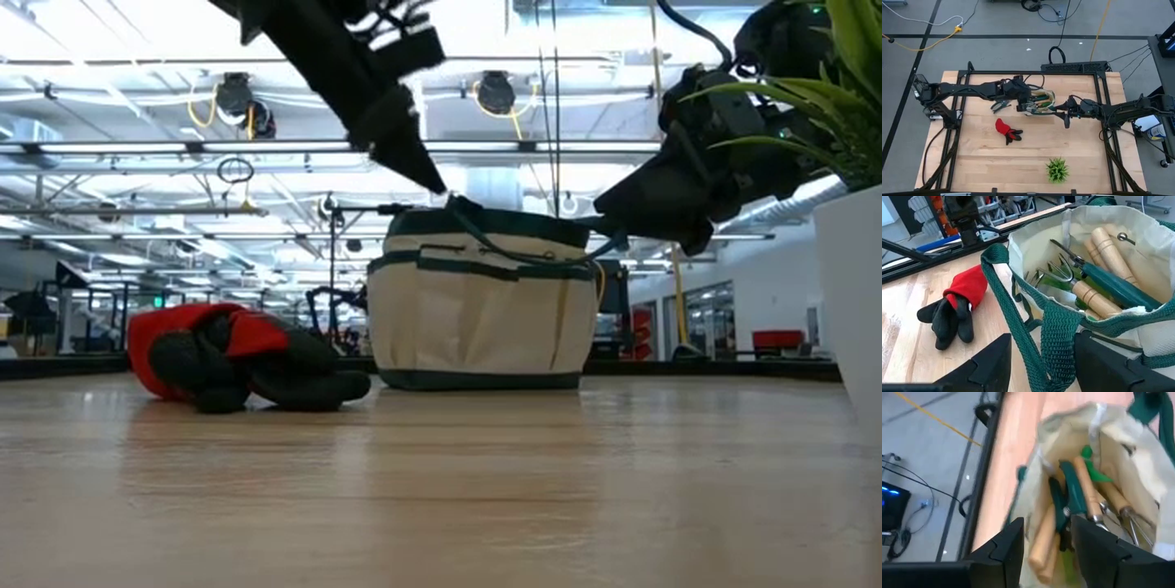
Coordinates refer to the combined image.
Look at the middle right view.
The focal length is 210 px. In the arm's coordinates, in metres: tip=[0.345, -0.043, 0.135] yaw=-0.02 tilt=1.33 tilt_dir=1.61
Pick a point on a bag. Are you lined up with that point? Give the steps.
Bag: at (1161, 327)
Where the gripper would land if lowered straight down: (1042, 344)
Offset right in the picture ≈ 0.065 m
Offset up in the picture ≈ 0.008 m
Picture right, in the arm's axes = (cos(yaw), sin(yaw)) = (cos(-0.02), sin(-0.02)) = (1.000, -0.020)
Picture up, in the arm's axes = (-sin(yaw), cos(yaw)) = (0.020, 1.000)
Move = offset right × picture right + offset up × picture up = 0.065 × (1.000, -0.020) + 0.008 × (0.020, 1.000) = (0.065, 0.007) m
Target = tip + move = (0.345, -0.043) + (0.065, 0.007) = (0.410, -0.036) m
Distance to move = √(0.065² + 0.007²) = 0.065 m
Lined up (within 0.02 m)? 0.065 ≥ 0.02, so no
